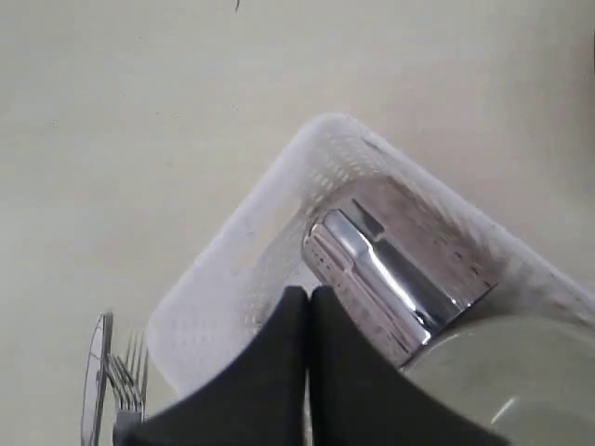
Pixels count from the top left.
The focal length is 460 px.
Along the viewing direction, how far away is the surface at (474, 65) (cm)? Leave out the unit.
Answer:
26.5
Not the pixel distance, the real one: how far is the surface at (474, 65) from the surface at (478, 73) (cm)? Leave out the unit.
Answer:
0.6
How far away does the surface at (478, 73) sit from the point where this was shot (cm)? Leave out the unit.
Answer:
26.3
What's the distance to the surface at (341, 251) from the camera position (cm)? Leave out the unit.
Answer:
21.5
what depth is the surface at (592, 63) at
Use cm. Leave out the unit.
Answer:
23.9
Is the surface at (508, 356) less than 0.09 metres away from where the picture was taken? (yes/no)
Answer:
No
